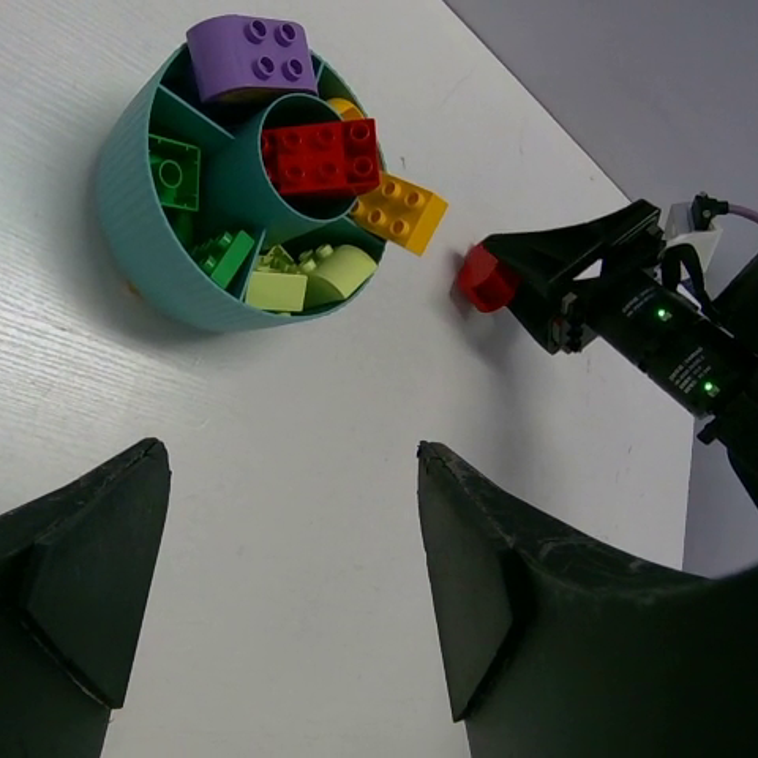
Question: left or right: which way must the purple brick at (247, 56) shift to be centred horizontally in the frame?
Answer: Right.

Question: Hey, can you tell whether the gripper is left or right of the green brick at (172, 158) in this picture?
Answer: Right.

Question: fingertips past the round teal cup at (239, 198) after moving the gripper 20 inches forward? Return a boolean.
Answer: True

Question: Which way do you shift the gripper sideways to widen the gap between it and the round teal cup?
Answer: Right.

